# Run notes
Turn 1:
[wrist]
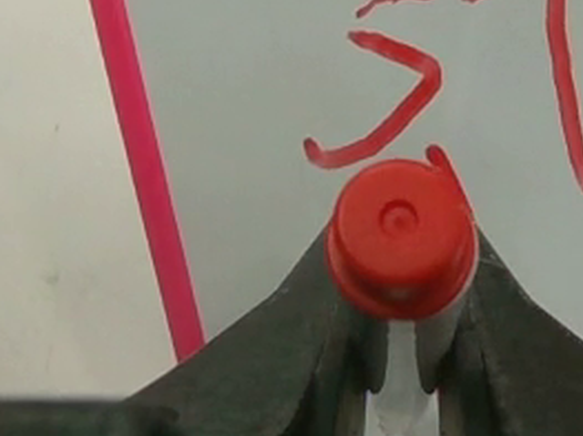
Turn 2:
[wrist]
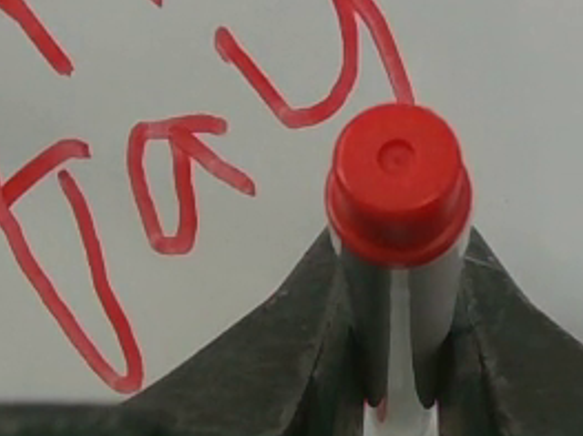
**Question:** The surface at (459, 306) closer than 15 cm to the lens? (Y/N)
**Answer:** Y

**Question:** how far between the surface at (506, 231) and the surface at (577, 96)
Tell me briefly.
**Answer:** Looks like 2.7 cm.

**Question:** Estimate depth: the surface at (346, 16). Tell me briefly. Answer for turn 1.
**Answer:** 15.9 cm from the camera.

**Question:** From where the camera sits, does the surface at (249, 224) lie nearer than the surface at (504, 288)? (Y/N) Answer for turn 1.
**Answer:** N

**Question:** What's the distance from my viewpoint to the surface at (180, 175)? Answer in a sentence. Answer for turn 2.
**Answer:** It's about 17.7 cm away.

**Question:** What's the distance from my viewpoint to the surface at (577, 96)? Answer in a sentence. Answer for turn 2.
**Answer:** The surface at (577, 96) sits about 16.4 cm away.

